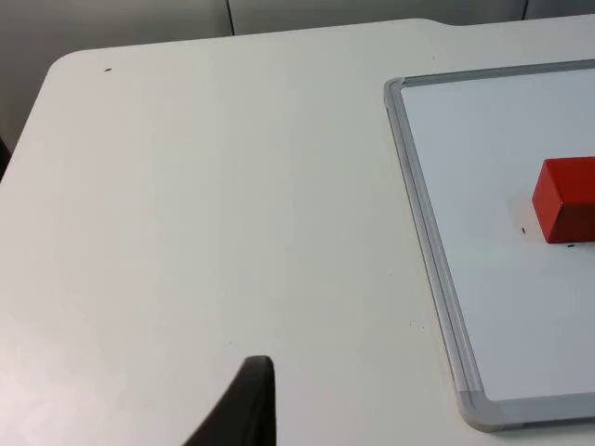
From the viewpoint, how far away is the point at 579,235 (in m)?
0.460

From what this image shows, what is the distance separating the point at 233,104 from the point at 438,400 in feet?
1.292

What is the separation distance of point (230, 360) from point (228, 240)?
0.391ft

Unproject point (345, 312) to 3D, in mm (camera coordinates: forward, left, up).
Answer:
(450, -35, -63)

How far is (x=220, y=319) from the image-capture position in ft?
1.490

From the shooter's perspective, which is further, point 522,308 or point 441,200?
point 441,200

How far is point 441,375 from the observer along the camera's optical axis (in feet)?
1.342

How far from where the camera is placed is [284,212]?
52.5cm

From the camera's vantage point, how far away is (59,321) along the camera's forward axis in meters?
0.463

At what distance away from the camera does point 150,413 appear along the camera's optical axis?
16.01 inches

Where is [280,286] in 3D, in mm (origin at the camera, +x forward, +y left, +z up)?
(471, 17, -44)

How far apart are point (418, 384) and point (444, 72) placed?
1.272 feet

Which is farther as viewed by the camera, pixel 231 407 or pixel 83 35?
pixel 83 35

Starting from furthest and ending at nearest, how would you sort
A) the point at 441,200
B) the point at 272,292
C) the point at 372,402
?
the point at 441,200 > the point at 272,292 > the point at 372,402

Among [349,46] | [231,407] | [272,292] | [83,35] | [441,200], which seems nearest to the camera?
[231,407]

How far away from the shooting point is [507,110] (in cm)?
59.1

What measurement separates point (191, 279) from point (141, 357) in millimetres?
78

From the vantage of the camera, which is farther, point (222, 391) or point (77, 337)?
point (77, 337)

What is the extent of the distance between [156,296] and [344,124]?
0.882 ft

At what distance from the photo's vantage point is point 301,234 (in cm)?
50.6

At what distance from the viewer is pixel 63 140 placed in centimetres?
61.7

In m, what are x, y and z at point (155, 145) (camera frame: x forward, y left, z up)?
(0.601, 0.152, 0.093)

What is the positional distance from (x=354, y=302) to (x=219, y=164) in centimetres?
21.3
